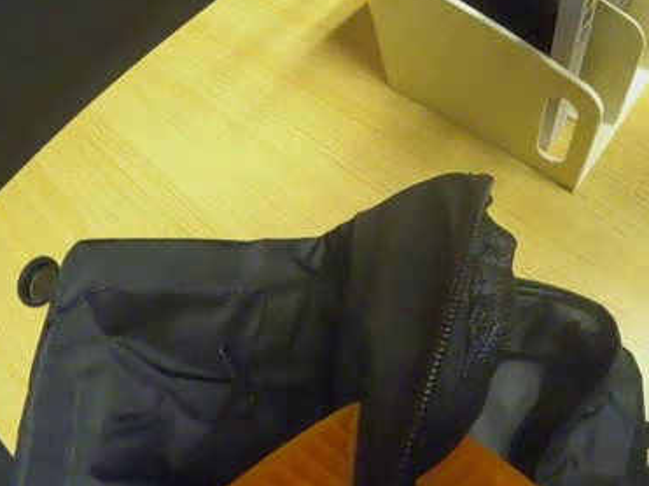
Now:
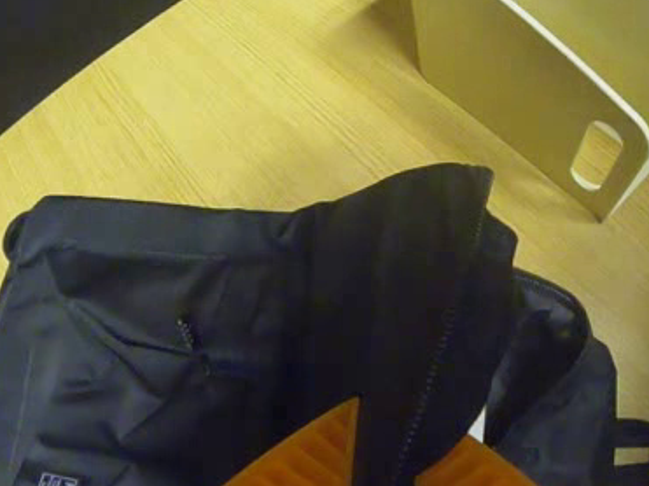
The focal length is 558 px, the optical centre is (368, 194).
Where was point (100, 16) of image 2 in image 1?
[84, 66]
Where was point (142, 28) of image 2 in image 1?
[123, 75]
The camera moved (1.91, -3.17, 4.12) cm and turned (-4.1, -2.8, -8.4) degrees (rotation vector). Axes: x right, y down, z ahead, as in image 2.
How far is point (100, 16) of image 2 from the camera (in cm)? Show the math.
In image 1: (84, 66)
Lens distortion: too large to triangulate
Estimated depth ≈ 48.9 cm
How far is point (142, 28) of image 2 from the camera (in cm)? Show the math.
In image 1: (123, 75)
Lens distortion: too large to triangulate
Estimated depth ≈ 55.2 cm
